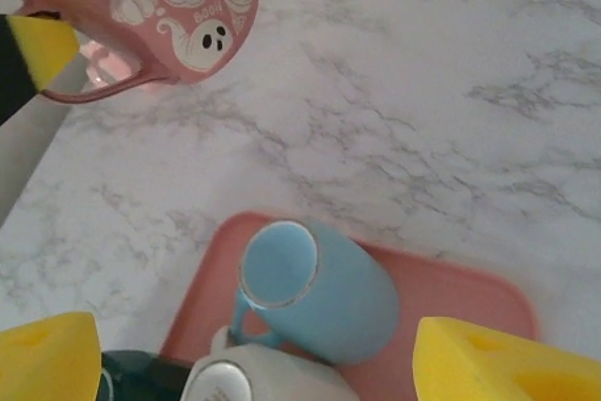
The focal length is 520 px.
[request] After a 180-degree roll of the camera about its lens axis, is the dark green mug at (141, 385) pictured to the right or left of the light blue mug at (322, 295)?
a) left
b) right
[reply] b
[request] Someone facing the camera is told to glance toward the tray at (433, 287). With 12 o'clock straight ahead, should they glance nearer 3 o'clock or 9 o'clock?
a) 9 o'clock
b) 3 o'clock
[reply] a
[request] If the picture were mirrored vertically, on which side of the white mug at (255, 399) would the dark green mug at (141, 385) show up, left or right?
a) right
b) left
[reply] b
